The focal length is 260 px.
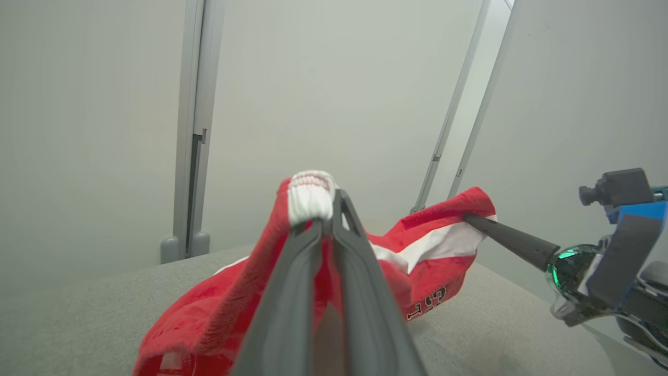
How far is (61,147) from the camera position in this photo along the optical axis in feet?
1.38

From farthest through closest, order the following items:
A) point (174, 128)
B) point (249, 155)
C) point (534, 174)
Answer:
1. point (534, 174)
2. point (249, 155)
3. point (174, 128)

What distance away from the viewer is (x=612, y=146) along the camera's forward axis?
0.75 meters

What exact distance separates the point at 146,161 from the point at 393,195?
894mm

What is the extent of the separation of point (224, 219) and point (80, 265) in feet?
0.97

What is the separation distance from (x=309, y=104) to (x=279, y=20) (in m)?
0.21

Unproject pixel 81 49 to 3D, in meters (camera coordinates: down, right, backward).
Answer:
(-0.216, -0.414, -0.398)

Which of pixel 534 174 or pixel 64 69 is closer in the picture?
pixel 64 69

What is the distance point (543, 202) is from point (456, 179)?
33.0cm

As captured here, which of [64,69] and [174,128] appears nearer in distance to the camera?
[64,69]

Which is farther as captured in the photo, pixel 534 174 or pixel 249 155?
pixel 534 174

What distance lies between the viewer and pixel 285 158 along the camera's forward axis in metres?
0.73

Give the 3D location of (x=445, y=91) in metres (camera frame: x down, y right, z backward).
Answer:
(-0.382, 0.478, -1.084)

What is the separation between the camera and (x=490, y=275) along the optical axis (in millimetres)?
482

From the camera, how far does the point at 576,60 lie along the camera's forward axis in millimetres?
824

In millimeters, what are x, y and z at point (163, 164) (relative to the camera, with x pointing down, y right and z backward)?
(-34, -361, -538)

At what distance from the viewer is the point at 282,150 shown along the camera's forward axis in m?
0.71

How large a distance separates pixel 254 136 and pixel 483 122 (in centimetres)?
93.2

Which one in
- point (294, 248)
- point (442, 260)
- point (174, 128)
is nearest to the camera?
point (294, 248)

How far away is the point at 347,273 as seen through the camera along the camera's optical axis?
70 mm

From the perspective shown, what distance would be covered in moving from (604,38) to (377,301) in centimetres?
119.6

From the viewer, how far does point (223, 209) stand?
2.177ft

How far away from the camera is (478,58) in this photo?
1059mm
